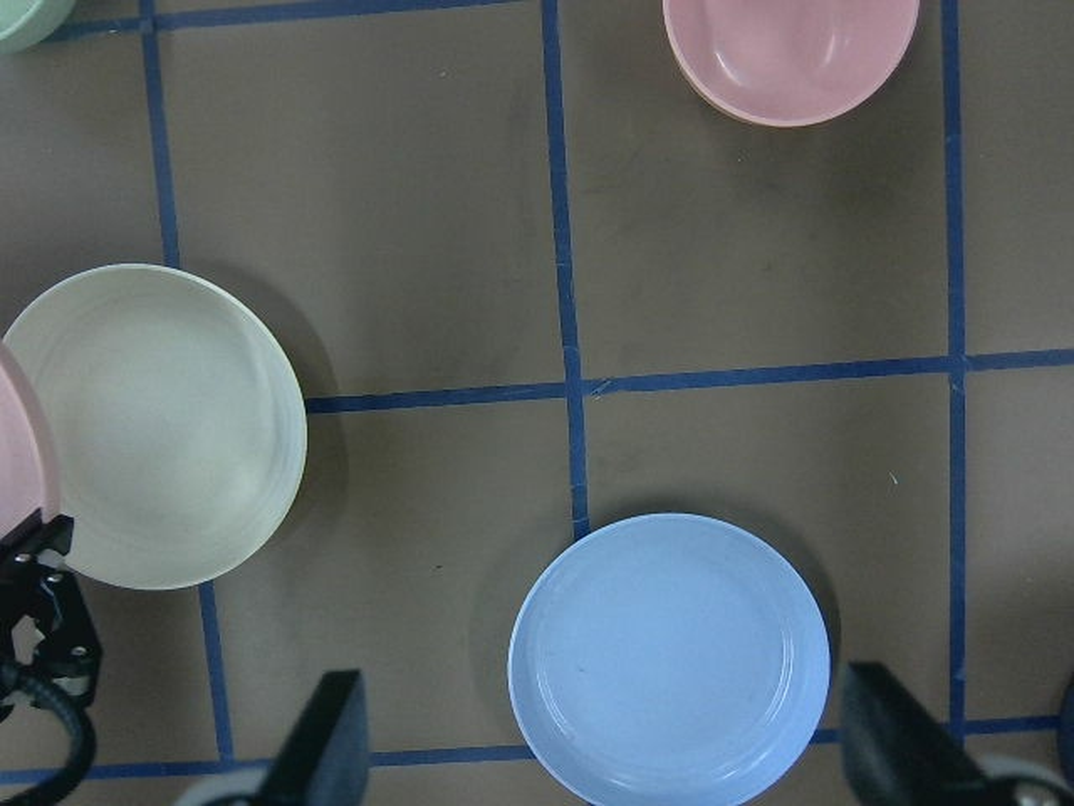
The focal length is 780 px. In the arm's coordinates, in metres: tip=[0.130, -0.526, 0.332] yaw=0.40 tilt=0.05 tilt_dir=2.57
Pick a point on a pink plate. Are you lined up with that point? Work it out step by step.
Pink plate: at (777, 62)
Going straight down, the gripper lands at: (577, 467)
Gap right in the picture ~ 0.124 m
Gap up in the picture ~ 0.245 m
Picture right, in the arm's axes = (cos(yaw), sin(yaw)) = (cos(0.40), sin(0.40)) = (0.921, 0.389)
Picture up, in the arm's axes = (-sin(yaw), cos(yaw)) = (-0.389, 0.921)
Move = gap right * picture right + gap up * picture up = 0.124 * (0.921, 0.389) + 0.245 * (-0.389, 0.921) = (0.019, 0.274) m
Goal = tip + move = (0.130, -0.526) + (0.019, 0.274) = (0.149, -0.252) m
Length of the move = sqrt(0.019**2 + 0.274**2) = 0.275 m
Lined up (within 0.02 m)? 0.275 >= 0.02, so no
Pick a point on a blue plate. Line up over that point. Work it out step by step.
Blue plate: at (668, 664)
Going straight down, the gripper lands at: (577, 467)
Gap right in the picture ~ 0.057 m
Gap up in the picture ~ -0.132 m
Picture right, in the arm's axes = (cos(yaw), sin(yaw)) = (cos(0.40), sin(0.40)) = (0.921, 0.389)
Picture up, in the arm's axes = (-sin(yaw), cos(yaw)) = (-0.389, 0.921)
Move = gap right * picture right + gap up * picture up = 0.057 * (0.921, 0.389) + (-0.132) * (-0.389, 0.921) = (0.104, -0.099) m
Goal = tip + move = (0.130, -0.526) + (0.104, -0.099) = (0.234, -0.625) m
Length of the move = sqrt(0.104**2 + (-0.099)**2) = 0.144 m
Already lined up (within 0.02 m)? 0.144 >= 0.02, so no
